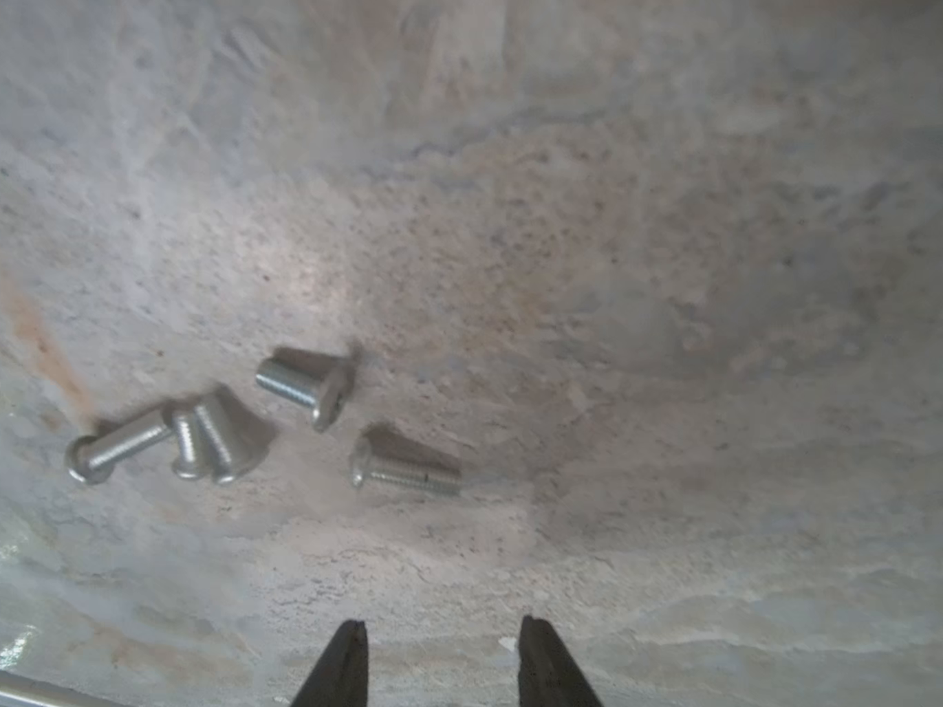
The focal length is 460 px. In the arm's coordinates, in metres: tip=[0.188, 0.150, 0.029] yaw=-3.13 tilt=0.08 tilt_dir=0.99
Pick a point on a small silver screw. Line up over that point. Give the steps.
Small silver screw: pixel (424, 476)
Where the gripper would land: (449, 550)
Offset right in the picture ≈ -0.006 m
Offset up in the picture ≈ 0.027 m
Picture right, in the arm's axes = (cos(yaw), sin(yaw)) = (cos(-3.13), sin(-3.13)) = (-1.000, -0.012)
Picture up, in the arm's axes = (-sin(yaw), cos(yaw)) = (0.012, -1.000)
Move = offset right × picture right + offset up × picture up = -0.006 × (-1.000, -0.012) + 0.027 × (0.012, -1.000) = (0.006, -0.027) m
New position = tip + move = (0.188, 0.150) + (0.006, -0.027) = (0.194, 0.123) m
Length of the move = √(0.006² + (-0.027)²) = 0.028 m
Lined up to begin with (within 0.02 m)? 0.028 ≥ 0.02, so no
